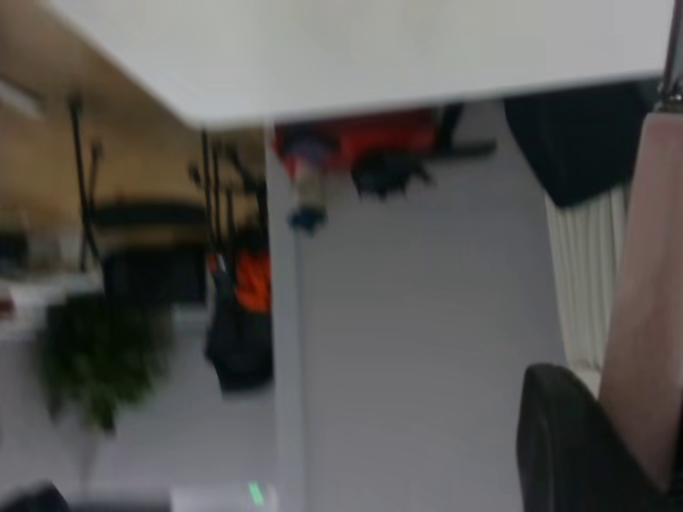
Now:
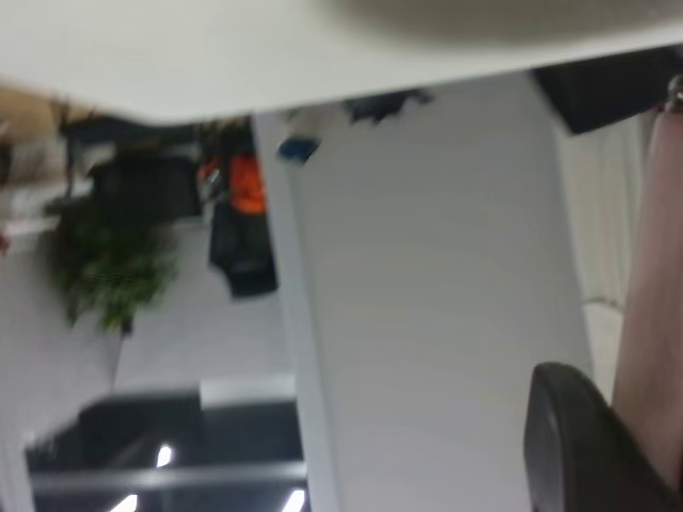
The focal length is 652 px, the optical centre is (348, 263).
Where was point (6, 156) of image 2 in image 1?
[23, 243]
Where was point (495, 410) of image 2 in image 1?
[483, 489]
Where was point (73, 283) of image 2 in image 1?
[61, 377]
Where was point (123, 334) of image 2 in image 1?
[104, 435]
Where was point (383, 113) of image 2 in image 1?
[388, 187]
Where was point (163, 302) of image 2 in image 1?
[150, 401]
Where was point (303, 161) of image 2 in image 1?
[311, 232]
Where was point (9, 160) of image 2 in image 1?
[25, 247]
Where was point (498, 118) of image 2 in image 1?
[494, 201]
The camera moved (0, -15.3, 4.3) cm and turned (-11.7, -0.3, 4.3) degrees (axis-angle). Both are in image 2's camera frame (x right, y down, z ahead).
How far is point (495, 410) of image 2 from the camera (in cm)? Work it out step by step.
In image 1: (483, 489)
Lens distortion: small
With the camera's turn undone = (483, 489) rotated by (11.7, 0.3, -4.3) degrees = (491, 338)
Disparity in y = 338 − 410 = -72 px
Pixels from centre = 338 − 263 = 75 px
Depth = (focal length × move down − pixels from centre × move ahead) / disparity = (652 × (-15.3) − 75 × 4.3) / (-72) = (-9975.6 − 322.5) / (-72) = -10298.1 / (-72) = 143.0 cm
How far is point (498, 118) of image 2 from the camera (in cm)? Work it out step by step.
In image 1: (494, 201)
Lens distortion: small
With the camera's turn undone = (494, 201) rotated by (11.7, 0.3, -4.3) degrees = (494, 50)
Disparity in y = 50 − 118 = -68 px
Pixels from centre = 50 − 263 = -213 px
Depth = (focal length × move down − pixels from centre × move ahead) / disparity = (652 × (-15.3) − (-213) × 4.3) / (-68) = (-9975.6 − (-915.9)) / (-68) = -9059.7 / (-68) = 133.2 cm
